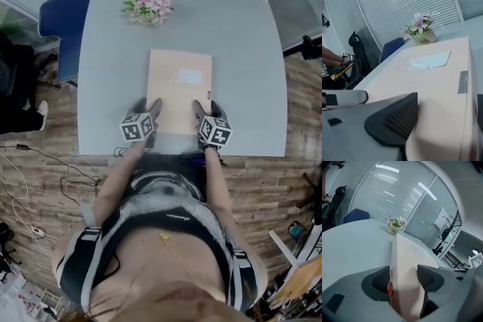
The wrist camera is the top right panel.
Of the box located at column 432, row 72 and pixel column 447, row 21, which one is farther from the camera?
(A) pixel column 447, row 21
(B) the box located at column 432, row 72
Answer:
A
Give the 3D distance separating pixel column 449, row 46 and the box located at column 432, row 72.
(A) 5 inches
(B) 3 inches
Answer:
B
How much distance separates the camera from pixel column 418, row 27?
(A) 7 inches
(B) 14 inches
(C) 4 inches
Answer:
B
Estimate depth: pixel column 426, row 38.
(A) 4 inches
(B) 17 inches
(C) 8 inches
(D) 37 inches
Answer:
B
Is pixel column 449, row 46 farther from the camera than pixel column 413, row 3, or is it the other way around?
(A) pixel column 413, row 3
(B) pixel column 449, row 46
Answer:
A
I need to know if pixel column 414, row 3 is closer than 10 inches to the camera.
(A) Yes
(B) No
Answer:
B
